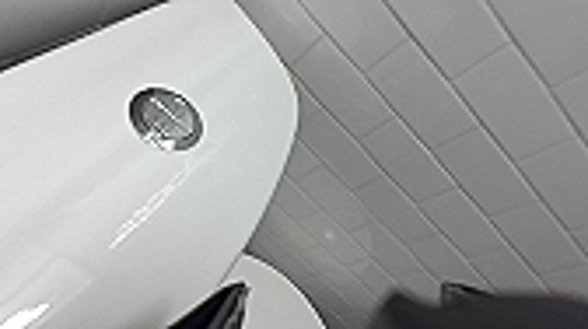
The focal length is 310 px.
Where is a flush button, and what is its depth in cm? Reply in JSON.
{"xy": [166, 117], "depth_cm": 25.3}
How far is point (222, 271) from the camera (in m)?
0.23
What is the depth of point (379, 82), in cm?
42.9
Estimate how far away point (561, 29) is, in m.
0.33
